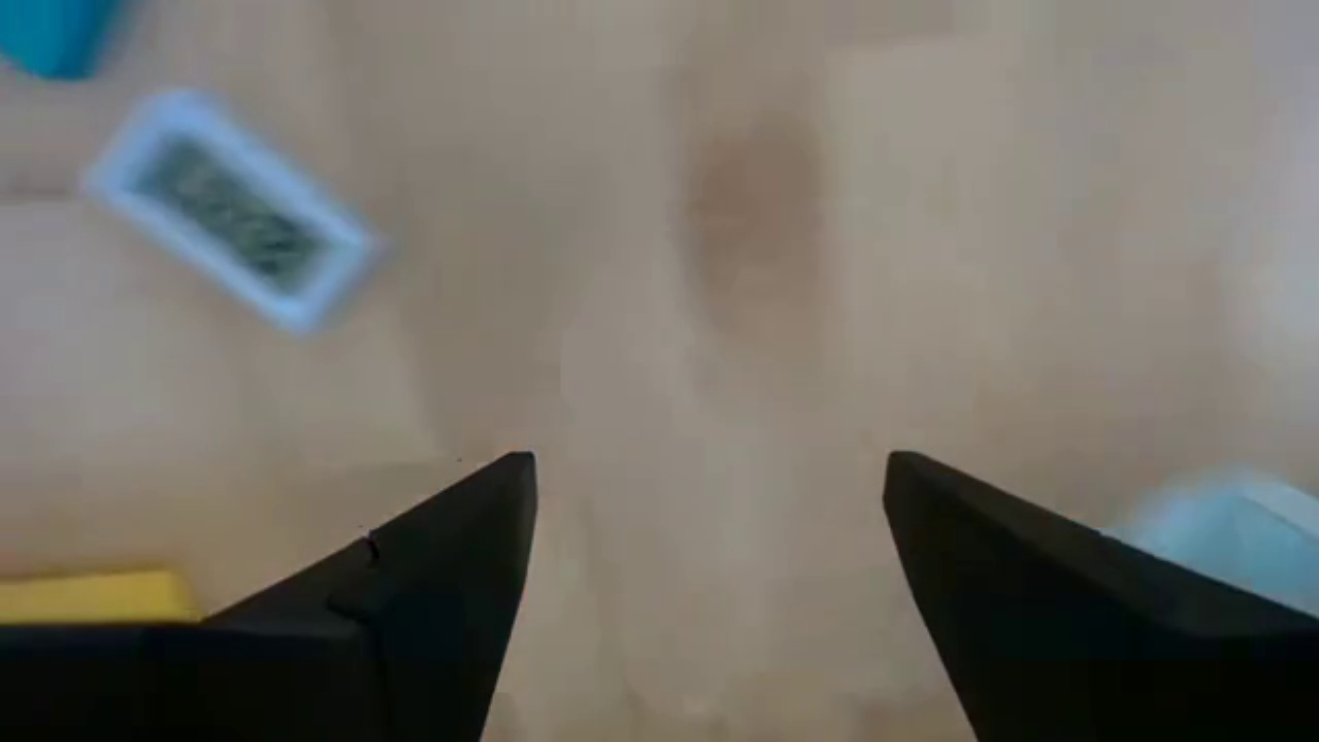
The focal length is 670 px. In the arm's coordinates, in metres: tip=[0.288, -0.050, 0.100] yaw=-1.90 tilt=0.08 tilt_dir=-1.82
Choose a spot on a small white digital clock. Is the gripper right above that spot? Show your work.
Small white digital clock: at (190, 176)
Where the gripper would land: (660, 301)
Offset right in the picture ≈ -0.130 m
Offset up in the picture ≈ 0.040 m
Picture right, in the arm's axes = (cos(yaw), sin(yaw)) = (cos(-1.90), sin(-1.90)) = (-0.323, -0.946)
Picture up, in the arm's axes = (-sin(yaw), cos(yaw)) = (0.946, -0.323)
Move = offset right × picture right + offset up × picture up = -0.130 × (-0.323, -0.946) + 0.040 × (0.946, -0.323) = (0.080, 0.110) m
New position = tip + move = (0.288, -0.050) + (0.080, 0.110) = (0.368, 0.060) m
Length of the move = √(0.080² + 0.110²) = 0.136 m
Lined up (within 0.02 m)? 0.136 ≥ 0.02, so no
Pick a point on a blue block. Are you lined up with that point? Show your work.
Blue block: at (44, 50)
Where the gripper would land: (660, 301)
Offset right in the picture ≈ -0.158 m
Offset up in the picture ≈ 0.071 m
Picture right, in the arm's axes = (cos(yaw), sin(yaw)) = (cos(-1.90), sin(-1.90)) = (-0.323, -0.946)
Picture up, in the arm's axes = (-sin(yaw), cos(yaw)) = (0.946, -0.323)
Move = offset right × picture right + offset up × picture up = -0.158 × (-0.323, -0.946) + 0.071 × (0.946, -0.323) = (0.118, 0.127) m
New position = tip + move = (0.288, -0.050) + (0.118, 0.127) = (0.406, 0.077) m
Length of the move = √(0.118² + 0.127²) = 0.173 m
Lined up (within 0.02 m)? 0.173 ≥ 0.02, so no
